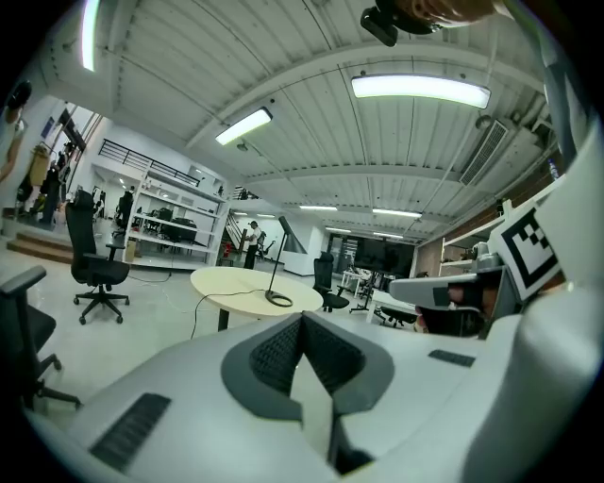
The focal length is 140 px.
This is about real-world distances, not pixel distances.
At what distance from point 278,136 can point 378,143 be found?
5.667 feet

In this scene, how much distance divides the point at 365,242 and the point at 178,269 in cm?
451.4

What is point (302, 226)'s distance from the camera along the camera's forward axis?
602.0 cm

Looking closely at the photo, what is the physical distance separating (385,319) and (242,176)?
17.638 ft

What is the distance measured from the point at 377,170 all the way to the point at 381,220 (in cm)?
316.9

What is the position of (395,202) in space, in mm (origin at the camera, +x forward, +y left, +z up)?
(3547, -2596, 1134)

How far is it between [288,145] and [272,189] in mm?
2406

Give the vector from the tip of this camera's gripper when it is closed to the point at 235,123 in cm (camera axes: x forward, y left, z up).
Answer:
(146.1, 98.3, 176.3)

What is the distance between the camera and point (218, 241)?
344.7 centimetres

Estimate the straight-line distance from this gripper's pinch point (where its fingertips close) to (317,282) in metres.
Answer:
2.293

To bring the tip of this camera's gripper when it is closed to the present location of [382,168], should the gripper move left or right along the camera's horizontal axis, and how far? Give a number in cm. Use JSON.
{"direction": "right", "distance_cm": 147.6}

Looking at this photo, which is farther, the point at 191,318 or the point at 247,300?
the point at 191,318

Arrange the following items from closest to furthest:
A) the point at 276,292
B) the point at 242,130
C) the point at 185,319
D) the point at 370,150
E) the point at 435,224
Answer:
the point at 276,292 → the point at 185,319 → the point at 242,130 → the point at 370,150 → the point at 435,224

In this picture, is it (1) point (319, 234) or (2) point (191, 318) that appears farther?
(1) point (319, 234)

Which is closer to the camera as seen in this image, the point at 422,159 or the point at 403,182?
the point at 422,159

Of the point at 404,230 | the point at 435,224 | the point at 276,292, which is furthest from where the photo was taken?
the point at 404,230

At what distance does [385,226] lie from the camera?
17.534ft

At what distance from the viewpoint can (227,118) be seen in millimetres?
1730

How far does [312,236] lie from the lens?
19.142ft

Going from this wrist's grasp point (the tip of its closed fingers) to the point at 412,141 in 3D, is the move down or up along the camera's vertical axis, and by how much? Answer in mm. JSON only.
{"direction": "up", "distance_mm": 1564}

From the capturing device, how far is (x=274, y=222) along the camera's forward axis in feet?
20.238

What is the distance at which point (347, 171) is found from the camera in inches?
104.05

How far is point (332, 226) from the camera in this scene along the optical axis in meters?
6.012

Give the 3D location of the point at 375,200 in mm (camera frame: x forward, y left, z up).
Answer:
(3843, -2089, 1234)

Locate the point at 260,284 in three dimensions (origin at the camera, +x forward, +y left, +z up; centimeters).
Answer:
(111.9, 35.1, -34.5)

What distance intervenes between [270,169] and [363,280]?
15.117 feet

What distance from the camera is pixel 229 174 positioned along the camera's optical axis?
366.7 centimetres
